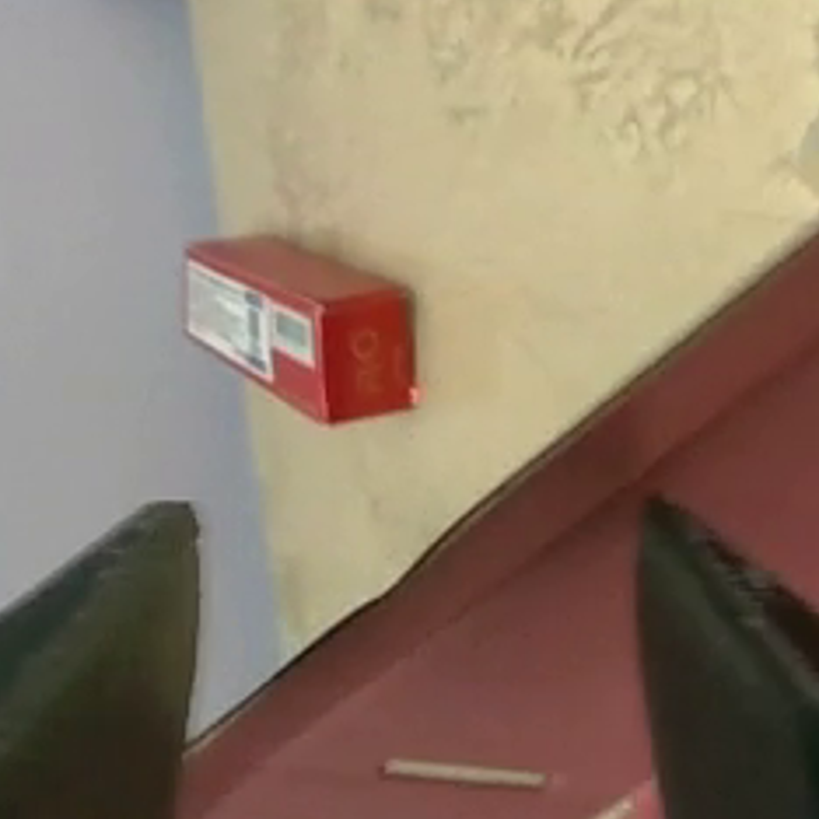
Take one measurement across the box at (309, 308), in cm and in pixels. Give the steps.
Real size ≈ 5.9 cm
Endpoints: (276, 391), (328, 261)
Apparent size = sqrt((328 - 276)^2 + (391 - 261)^2) = 140 px
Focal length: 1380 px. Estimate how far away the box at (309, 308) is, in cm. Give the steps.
Distance = focal length * real size / apparent size = 1380 * 5.9 / 140 = 58.2 cm
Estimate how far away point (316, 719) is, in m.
0.17
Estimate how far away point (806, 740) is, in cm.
8.5
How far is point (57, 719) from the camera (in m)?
0.09
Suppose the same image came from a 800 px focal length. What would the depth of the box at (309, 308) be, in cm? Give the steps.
Distance = focal length * real size / apparent size = 800 * 5.9 / 140 = 33.7 cm
